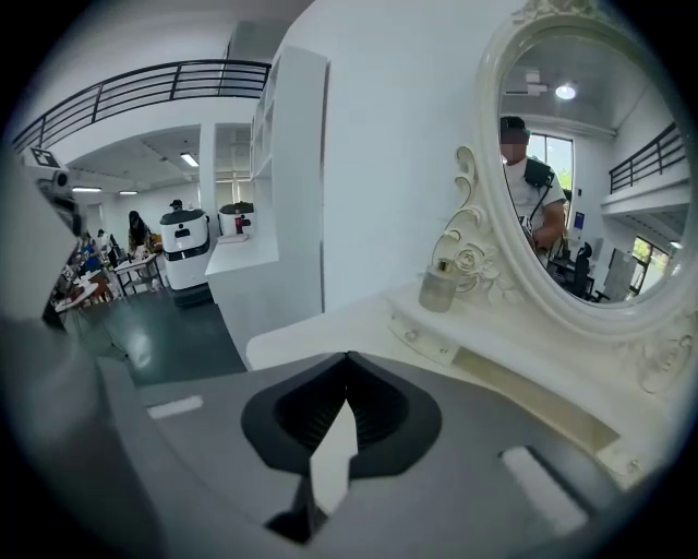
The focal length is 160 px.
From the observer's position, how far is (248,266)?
2.544 feet

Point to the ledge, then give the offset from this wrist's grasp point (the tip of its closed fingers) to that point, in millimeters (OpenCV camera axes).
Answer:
(431,326), offset (176, 47, 203)

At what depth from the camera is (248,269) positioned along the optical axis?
0.780 m

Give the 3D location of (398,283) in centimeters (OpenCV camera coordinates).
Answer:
(17.8, 1.9, 57.5)

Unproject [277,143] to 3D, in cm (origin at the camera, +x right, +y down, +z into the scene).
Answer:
(-34.5, -65.1, 63.3)

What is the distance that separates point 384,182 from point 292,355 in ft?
1.951

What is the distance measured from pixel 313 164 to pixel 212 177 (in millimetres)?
2579

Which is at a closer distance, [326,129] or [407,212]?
[407,212]

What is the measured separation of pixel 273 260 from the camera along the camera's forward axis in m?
0.865

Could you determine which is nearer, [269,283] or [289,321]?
[269,283]

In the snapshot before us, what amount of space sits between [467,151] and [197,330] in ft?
7.367

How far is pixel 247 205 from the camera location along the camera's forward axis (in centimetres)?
183.5

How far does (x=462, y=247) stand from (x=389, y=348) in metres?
0.289

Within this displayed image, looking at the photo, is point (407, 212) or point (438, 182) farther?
point (407, 212)

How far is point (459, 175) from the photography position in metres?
0.290

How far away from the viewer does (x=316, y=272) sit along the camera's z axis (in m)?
1.035

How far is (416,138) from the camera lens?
1.250 feet

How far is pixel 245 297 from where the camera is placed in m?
0.823
